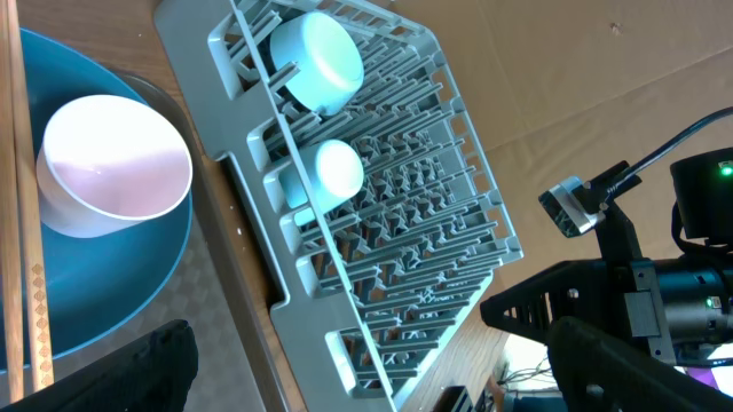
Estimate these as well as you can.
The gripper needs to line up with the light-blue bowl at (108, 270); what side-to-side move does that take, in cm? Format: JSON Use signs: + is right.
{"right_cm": -18.0}
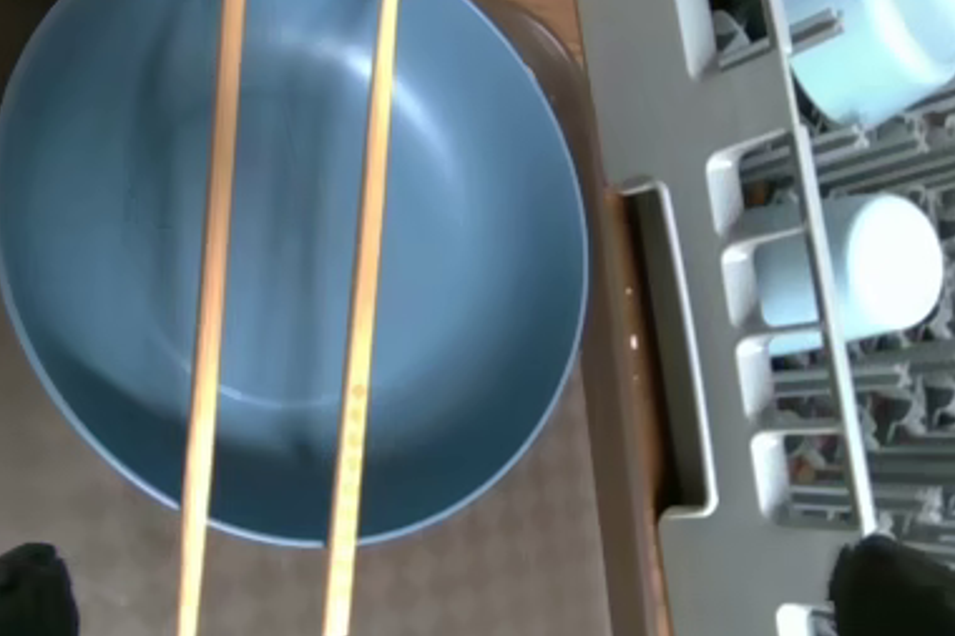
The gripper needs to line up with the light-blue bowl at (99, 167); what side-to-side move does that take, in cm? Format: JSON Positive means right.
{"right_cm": -11.0}
